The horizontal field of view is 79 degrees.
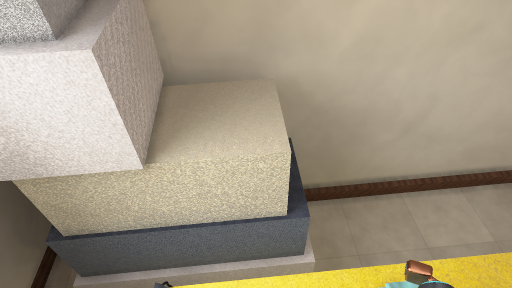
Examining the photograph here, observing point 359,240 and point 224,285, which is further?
point 359,240

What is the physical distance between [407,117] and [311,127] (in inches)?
22.67

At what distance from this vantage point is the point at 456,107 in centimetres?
182.5

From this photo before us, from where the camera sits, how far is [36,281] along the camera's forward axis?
1.812 m

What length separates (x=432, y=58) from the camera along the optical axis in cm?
157.3

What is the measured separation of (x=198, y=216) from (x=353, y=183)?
4.446 ft

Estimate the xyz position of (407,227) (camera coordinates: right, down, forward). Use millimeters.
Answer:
(1015, 560, 2083)

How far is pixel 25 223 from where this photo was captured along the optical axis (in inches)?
70.52

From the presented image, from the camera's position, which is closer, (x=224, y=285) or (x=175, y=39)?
(x=224, y=285)

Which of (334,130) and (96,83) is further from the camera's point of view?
(334,130)

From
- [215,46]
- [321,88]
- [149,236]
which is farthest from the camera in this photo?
[321,88]

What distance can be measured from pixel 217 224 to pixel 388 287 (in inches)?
27.21

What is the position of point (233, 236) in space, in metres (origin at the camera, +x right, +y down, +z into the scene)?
(-0.101, 0.417, 1.400)

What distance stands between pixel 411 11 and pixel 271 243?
1.237 meters

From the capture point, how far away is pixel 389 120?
6.072 ft

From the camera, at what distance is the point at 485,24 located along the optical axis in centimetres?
146.7

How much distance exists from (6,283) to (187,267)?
0.960m

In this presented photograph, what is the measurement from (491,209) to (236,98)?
2.029 meters

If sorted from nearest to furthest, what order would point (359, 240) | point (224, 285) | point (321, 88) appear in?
1. point (224, 285)
2. point (321, 88)
3. point (359, 240)

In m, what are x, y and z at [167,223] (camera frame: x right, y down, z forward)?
(-0.374, 0.336, 1.314)

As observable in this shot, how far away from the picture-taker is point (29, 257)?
180.0cm

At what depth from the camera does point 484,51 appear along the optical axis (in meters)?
1.571

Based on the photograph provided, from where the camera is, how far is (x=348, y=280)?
1.128 m
